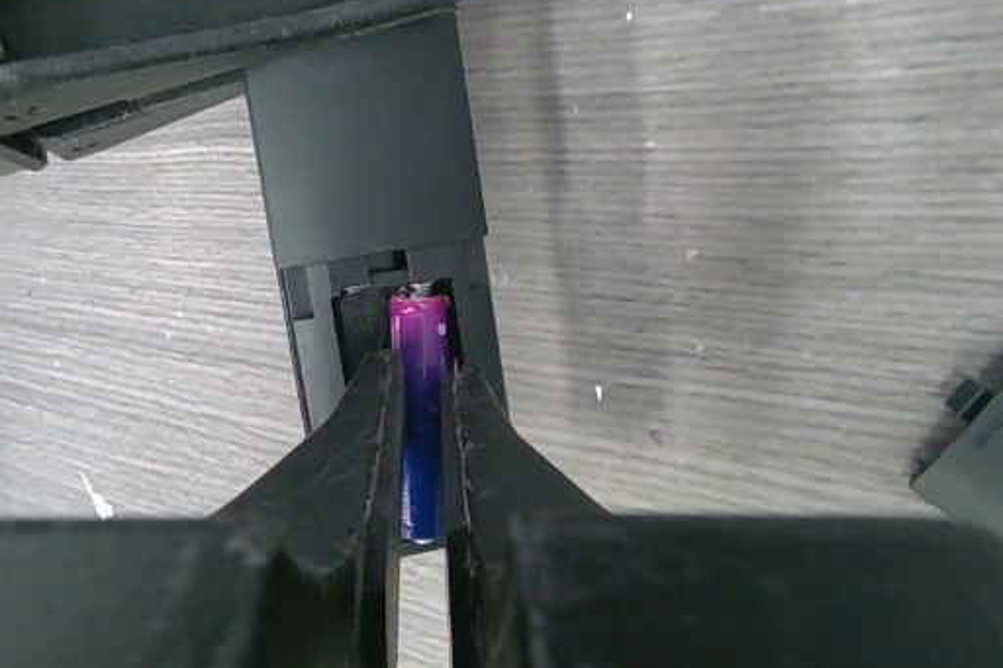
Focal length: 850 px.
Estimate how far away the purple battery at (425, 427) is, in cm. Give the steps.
Actual size ~ 4.2 cm
Endpoints: (419, 284), (431, 541)
Size in pixels = sqrt((431 - 419)**2 + (541 - 284)**2) = 257 px
Depth = focal length * actual size / size in pixels = 850 * 4.2 / 257 = 13.9 cm
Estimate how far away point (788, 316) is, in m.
0.16
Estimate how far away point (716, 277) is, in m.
0.17
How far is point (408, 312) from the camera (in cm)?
14.2
